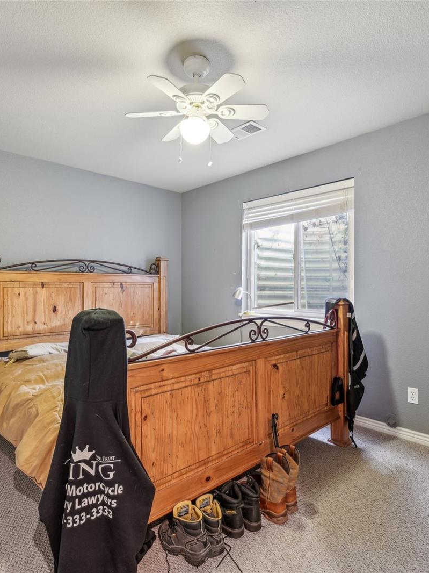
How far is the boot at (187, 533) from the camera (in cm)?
154.6
